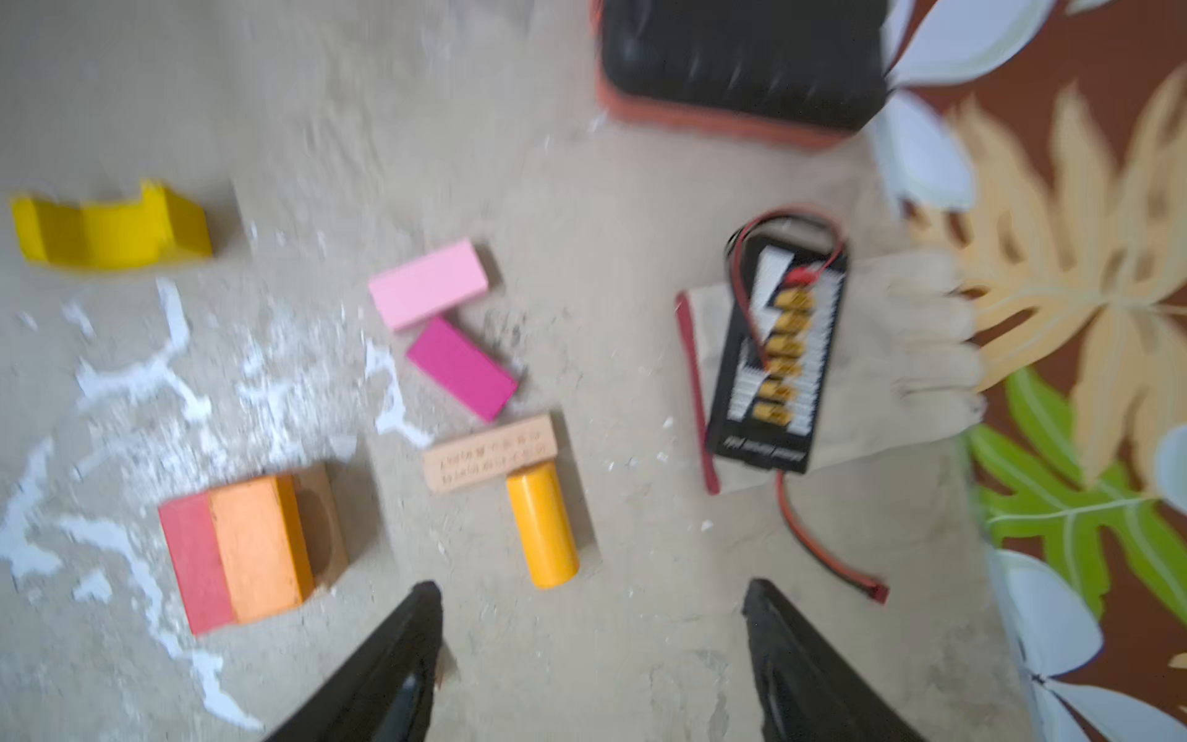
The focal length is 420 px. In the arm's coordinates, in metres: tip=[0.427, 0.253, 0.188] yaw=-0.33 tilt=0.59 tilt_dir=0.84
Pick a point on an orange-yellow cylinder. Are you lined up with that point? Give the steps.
Orange-yellow cylinder: pixel (533, 485)
Going straight down, the gripper lands at: (524, 484)
Gap right in the image ≈ 0.006 m
Gap up in the image ≈ -0.001 m
Image right, in the arm's axes = (cos(yaw), sin(yaw)) = (cos(-0.33), sin(-0.33)) = (0.946, -0.324)
Image up, in the arm's axes = (-sin(yaw), cos(yaw)) = (0.324, 0.946)
Move = gap right × image right + gap up × image up = 0.006 × (0.946, -0.324) + (-0.001) × (0.324, 0.946) = (0.005, -0.003) m
Target = tip + move = (0.427, 0.253) + (0.005, -0.003) = (0.432, 0.250) m
Distance to move = √(0.005² + (-0.003)²) = 0.006 m
Lined up (within 0.02 m)? 0.006 < 0.02, so yes
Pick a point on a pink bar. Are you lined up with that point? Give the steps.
Pink bar: pixel (442, 353)
Going straight down, the gripper lands at: (524, 484)
Gap right in the image ≈ -0.045 m
Gap up in the image ≈ 0.068 m
Image right, in the arm's axes = (cos(yaw), sin(yaw)) = (cos(-0.33), sin(-0.33)) = (0.946, -0.324)
Image up, in the arm's axes = (-sin(yaw), cos(yaw)) = (0.324, 0.946)
Move = gap right × image right + gap up × image up = -0.045 × (0.946, -0.324) + 0.068 × (0.324, 0.946) = (-0.021, 0.079) m
Target = tip + move = (0.427, 0.253) + (-0.021, 0.079) = (0.406, 0.332) m
Distance to move = √((-0.021)² + 0.079²) = 0.082 m
Lined up (within 0.02 m)? 0.082 ≥ 0.02, so no
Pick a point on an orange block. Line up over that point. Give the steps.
Orange block: pixel (253, 508)
Going straight down, the gripper lands at: (524, 484)
Gap right in the image ≈ -0.122 m
Gap up in the image ≈ -0.002 m
Image right, in the arm's axes = (cos(yaw), sin(yaw)) = (cos(-0.33), sin(-0.33)) = (0.946, -0.324)
Image up, in the arm's axes = (-sin(yaw), cos(yaw)) = (0.324, 0.946)
Move = gap right × image right + gap up × image up = -0.122 × (0.946, -0.324) + (-0.002) × (0.324, 0.946) = (-0.116, 0.038) m
Target = tip + move = (0.427, 0.253) + (-0.116, 0.038) = (0.311, 0.291) m
Distance to move = √((-0.116)² + 0.038²) = 0.122 m
Already lined up (within 0.02 m)? 0.122 ≥ 0.02, so no
